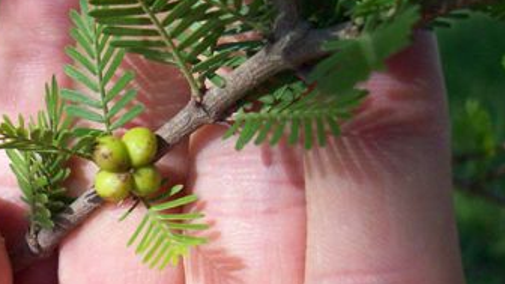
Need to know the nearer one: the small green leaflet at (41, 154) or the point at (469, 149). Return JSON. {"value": "small green leaflet at (41, 154)"}
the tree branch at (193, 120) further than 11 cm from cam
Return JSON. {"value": true}
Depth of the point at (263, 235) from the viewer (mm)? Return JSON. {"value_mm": 225}
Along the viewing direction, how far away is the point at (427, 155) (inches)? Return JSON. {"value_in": 8.4}
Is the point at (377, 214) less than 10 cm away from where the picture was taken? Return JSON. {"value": false}
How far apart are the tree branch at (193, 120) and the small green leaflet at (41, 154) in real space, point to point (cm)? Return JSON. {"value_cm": 2.7}
